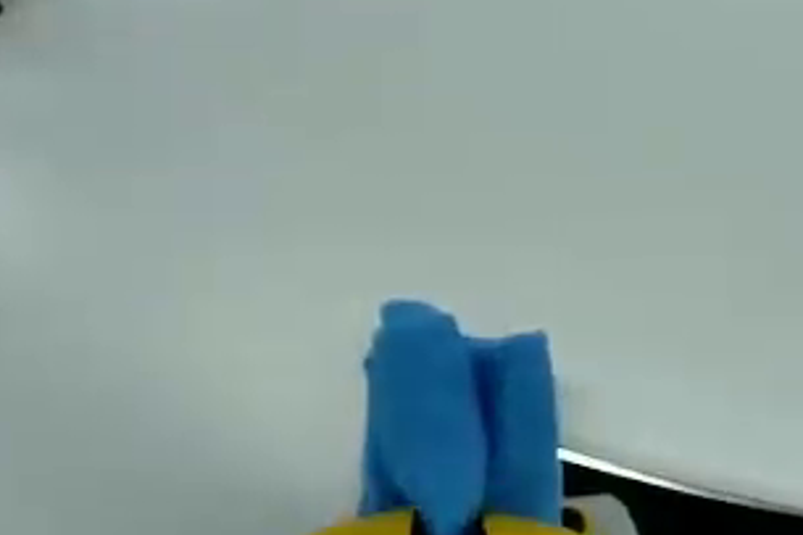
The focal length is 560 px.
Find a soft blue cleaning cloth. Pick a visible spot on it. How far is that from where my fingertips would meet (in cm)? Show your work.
Where the fingertips would meet: at (465, 493), depth ≈ 12.8 cm
Soft blue cleaning cloth: at (462, 425), depth ≈ 10.9 cm
Forward = object depth - fingertip depth = 10.9 - 12.8 = -1.9 cm
Right of the fingertips ≈ -0.3 cm
Down from the fingertips ≈ -2.3 cm
Distance = √(forward² + right² + down²) = √((-1.9)² + (-0.3)² + (-2.3)²) = 3.0 cm
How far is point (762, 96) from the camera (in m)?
0.169
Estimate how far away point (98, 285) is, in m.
0.202
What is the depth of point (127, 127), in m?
0.248
